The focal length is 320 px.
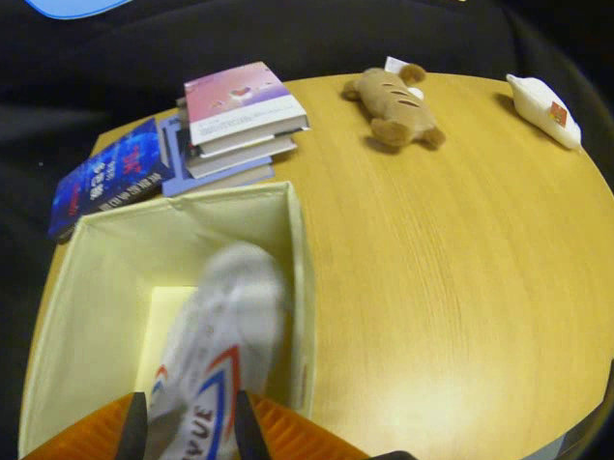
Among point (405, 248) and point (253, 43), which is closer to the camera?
point (405, 248)

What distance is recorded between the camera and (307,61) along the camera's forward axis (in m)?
0.651

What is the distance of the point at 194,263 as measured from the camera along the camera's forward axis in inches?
12.40

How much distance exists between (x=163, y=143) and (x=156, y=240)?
288mm

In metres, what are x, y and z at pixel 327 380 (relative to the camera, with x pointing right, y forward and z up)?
(0.032, 0.295, -0.172)

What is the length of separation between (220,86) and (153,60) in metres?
0.233

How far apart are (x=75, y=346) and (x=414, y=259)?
1.213 feet

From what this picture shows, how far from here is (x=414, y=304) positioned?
1.100 feet

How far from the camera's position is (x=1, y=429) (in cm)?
34.0

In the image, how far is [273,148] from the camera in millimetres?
444

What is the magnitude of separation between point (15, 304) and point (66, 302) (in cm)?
69.3

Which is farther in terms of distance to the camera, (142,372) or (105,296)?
(142,372)

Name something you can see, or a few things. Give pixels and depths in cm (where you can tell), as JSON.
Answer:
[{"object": "brown plush toy", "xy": [394, 106], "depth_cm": 45.4}, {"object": "blue book", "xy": [110, 176], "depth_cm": 44.9}, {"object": "white packet", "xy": [545, 111]}, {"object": "pale yellow fabric storage box", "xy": [86, 301], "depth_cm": 21.8}, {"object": "white canvas shoe", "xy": [212, 369]}, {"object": "table", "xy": [463, 282], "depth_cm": 34.3}]

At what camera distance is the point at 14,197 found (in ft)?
2.030

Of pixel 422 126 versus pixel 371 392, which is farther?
pixel 422 126

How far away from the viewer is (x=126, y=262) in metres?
0.290

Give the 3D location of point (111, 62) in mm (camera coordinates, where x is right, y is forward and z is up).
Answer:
(-373, 521, 459)

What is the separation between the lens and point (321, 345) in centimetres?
32.0
